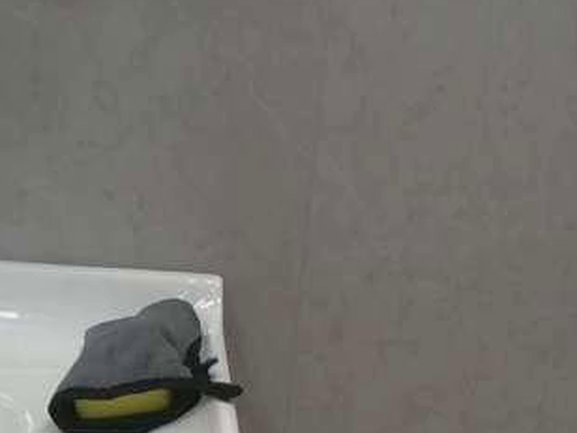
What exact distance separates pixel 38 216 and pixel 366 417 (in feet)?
1.262

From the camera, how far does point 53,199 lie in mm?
681

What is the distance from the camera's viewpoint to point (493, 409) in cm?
78.4

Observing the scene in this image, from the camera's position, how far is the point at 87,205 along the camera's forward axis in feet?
2.253

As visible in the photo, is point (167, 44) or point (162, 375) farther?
point (167, 44)

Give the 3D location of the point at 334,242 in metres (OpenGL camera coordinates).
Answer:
(0.046, -0.027, -0.730)

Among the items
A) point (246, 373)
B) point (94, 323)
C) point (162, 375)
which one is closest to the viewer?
point (162, 375)

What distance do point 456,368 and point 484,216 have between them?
0.168 m

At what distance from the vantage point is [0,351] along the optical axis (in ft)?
2.074

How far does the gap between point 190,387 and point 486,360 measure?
0.393 m

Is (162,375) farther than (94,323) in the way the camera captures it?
No

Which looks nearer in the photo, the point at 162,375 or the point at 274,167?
the point at 162,375

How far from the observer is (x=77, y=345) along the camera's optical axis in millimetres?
643

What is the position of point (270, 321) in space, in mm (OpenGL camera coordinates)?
(-17, -107, -734)

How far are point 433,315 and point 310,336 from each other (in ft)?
0.436

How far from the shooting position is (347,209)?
2.380 feet

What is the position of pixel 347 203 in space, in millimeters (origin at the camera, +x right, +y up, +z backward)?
(59, 12, -724)

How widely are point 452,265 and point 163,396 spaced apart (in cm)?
36.1

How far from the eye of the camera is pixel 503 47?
71.3 cm

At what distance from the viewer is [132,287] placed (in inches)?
26.48

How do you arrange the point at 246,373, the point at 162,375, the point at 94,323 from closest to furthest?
the point at 162,375
the point at 94,323
the point at 246,373

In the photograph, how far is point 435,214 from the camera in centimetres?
73.7

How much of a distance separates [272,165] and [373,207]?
10.9 centimetres
